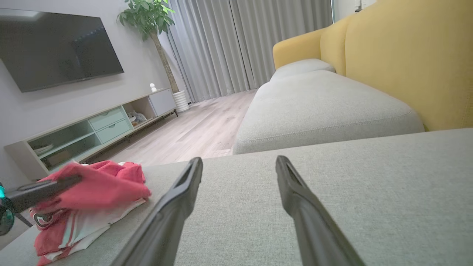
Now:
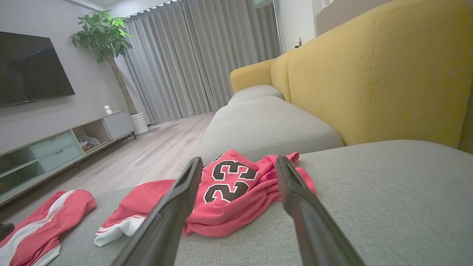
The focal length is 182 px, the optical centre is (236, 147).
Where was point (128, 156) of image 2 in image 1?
[171, 132]
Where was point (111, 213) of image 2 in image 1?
[158, 188]
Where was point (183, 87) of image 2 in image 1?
[222, 63]
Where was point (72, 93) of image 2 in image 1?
[122, 71]
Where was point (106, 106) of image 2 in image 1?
[151, 84]
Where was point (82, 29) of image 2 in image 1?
[128, 7]
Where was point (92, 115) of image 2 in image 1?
[139, 92]
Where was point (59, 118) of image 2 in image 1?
[111, 94]
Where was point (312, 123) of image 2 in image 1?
[384, 101]
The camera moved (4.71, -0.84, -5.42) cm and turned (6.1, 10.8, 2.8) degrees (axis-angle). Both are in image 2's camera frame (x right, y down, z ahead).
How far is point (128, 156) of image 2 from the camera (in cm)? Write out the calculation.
In image 1: (171, 132)
Lens distortion: small
Without the rotation = (171, 132) rotated by (-6.1, -10.8, -2.8) degrees = (129, 155)
Disparity in x = 129 - 128 = 1 px, too small to triangulate
Depth by eye ≈ 209.7 cm
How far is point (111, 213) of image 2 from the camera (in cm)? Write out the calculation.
In image 1: (158, 188)
Lens distortion: small
Without the rotation = (158, 188) rotated by (-6.1, -10.8, -2.8) degrees = (113, 220)
Disparity in y = 220 - 213 = 7 px, too small to triangulate
Depth by eye ≈ 37.2 cm
